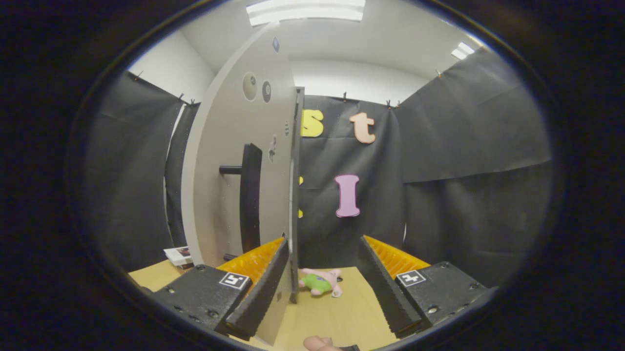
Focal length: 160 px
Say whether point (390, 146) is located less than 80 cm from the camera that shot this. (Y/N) N
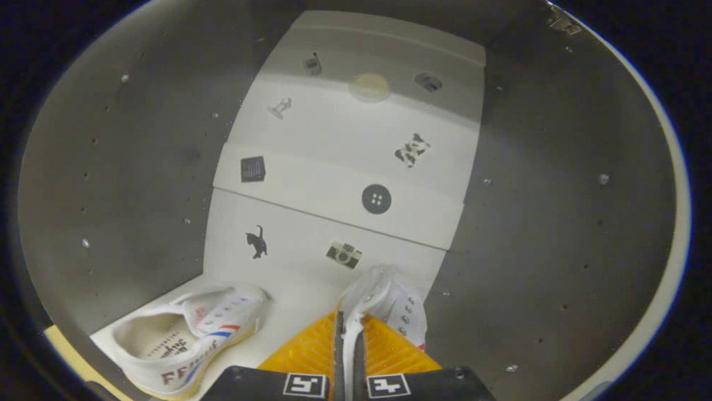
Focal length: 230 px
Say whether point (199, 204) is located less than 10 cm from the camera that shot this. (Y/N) N
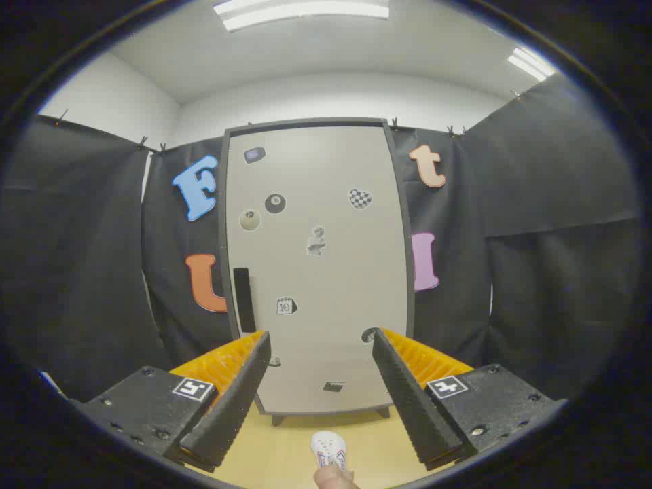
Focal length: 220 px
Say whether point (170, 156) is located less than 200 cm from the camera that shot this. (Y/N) Y
